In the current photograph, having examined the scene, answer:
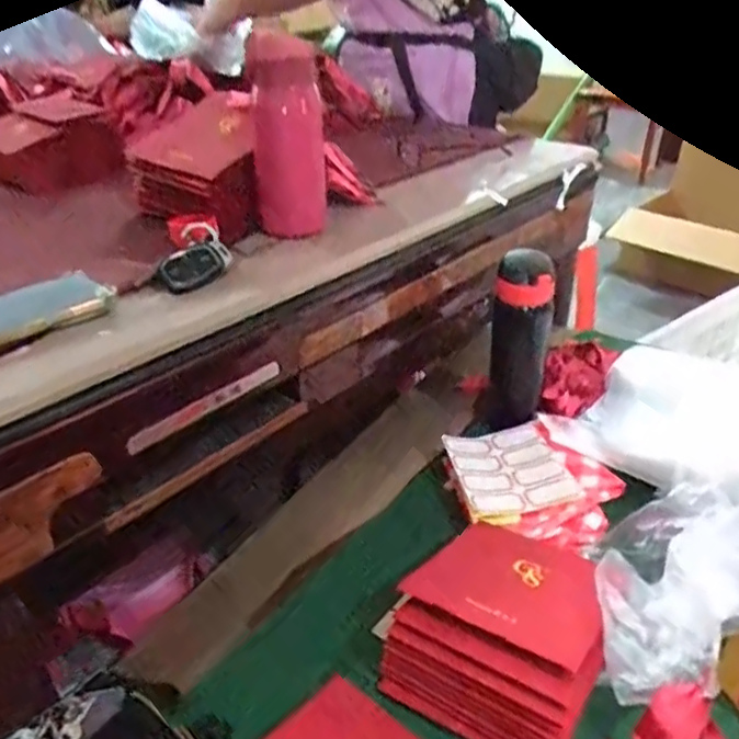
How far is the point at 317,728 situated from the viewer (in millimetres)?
475

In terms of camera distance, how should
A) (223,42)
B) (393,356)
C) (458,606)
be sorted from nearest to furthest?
(458,606), (393,356), (223,42)

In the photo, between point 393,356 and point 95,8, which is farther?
point 95,8

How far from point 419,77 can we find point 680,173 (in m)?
1.590

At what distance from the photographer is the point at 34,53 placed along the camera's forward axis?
0.974 metres

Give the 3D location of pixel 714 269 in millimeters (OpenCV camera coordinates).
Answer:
(1038, -302, 2043)

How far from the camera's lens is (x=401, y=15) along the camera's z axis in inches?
40.79

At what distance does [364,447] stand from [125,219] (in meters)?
0.368

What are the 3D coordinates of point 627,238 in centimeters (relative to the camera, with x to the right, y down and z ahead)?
(77.7, -39.4, 204.3)

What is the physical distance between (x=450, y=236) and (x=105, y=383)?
0.401m

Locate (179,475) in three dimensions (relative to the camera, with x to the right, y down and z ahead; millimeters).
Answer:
(-150, 84, 537)

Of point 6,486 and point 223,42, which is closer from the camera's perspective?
point 6,486

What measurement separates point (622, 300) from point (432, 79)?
4.272 feet

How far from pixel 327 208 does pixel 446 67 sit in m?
0.530

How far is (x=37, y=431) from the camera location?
17.15 inches

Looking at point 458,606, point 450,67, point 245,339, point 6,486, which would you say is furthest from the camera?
point 450,67

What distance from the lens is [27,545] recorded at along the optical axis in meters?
0.457

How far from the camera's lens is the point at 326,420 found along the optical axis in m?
0.659

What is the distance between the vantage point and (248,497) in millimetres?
619

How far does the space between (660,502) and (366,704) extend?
307 millimetres

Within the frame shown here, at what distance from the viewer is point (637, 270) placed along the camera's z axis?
2096 mm

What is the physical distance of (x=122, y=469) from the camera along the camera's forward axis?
0.486 m
